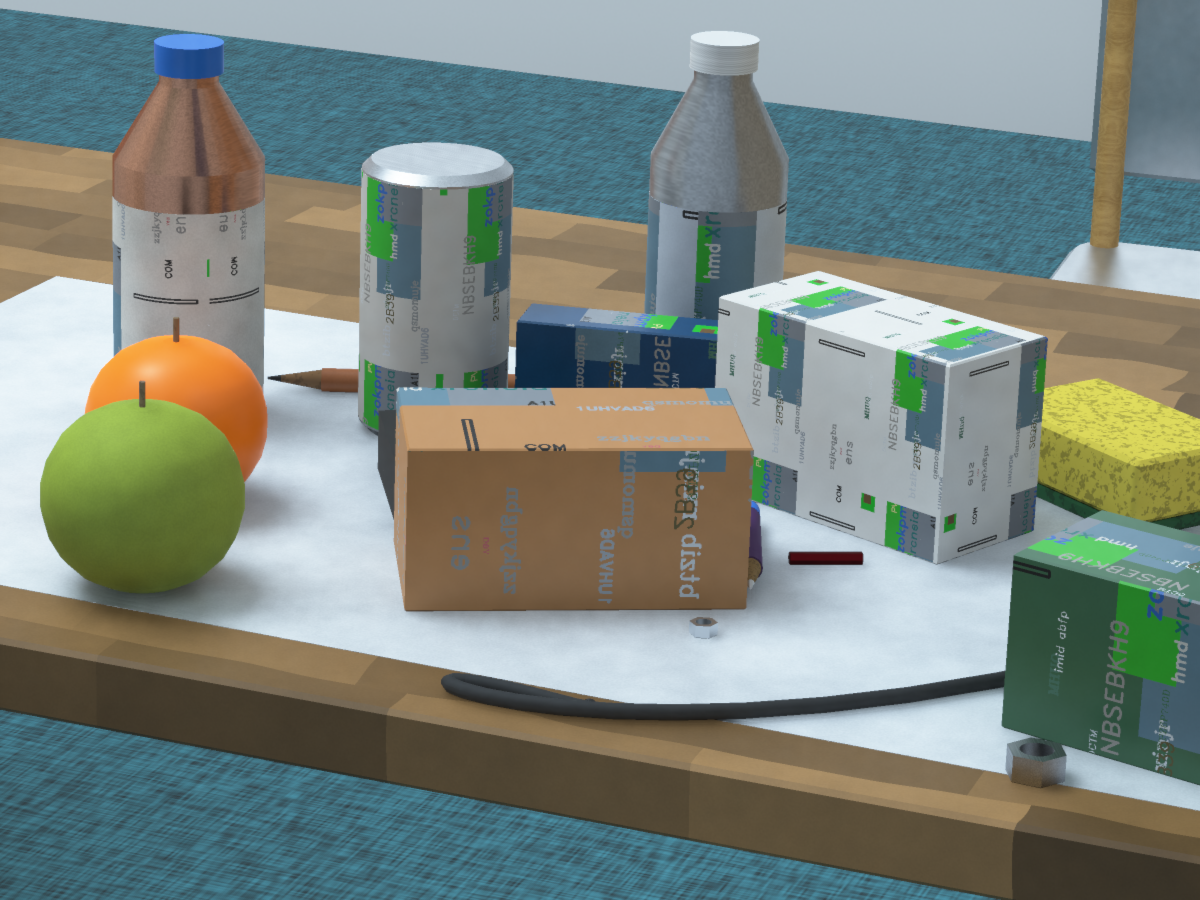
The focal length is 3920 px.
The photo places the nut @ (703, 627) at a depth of 150cm.
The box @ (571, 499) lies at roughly 151cm from the camera.
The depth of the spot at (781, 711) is 143cm.
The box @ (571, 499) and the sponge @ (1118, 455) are 25cm apart.
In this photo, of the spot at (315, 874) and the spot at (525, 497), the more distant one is the spot at (315, 874).
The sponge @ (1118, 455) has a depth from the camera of 163cm.
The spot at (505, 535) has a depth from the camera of 152cm.
